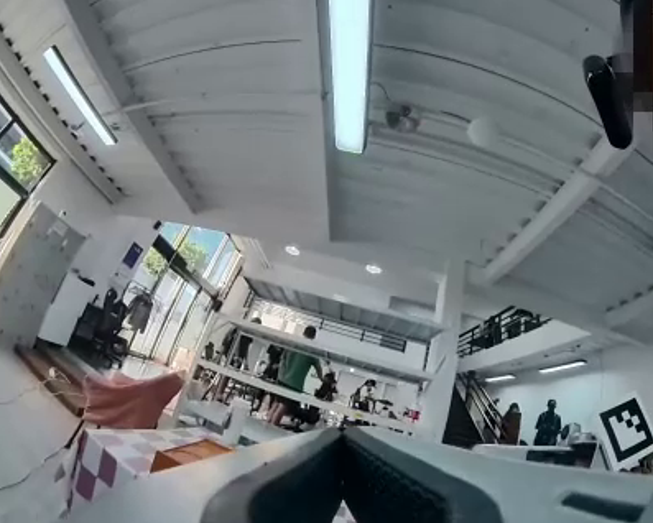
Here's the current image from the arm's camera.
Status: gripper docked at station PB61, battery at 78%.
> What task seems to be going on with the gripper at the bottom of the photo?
No clear task can be seen; the gripper seems to be held idle in a large room where people are moving about.
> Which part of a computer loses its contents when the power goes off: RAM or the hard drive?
RAM
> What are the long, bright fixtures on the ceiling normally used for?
Lighting the room
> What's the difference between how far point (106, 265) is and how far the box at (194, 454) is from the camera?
323 cm
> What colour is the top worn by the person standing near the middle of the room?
The person's top is green.
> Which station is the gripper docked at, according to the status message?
PB61
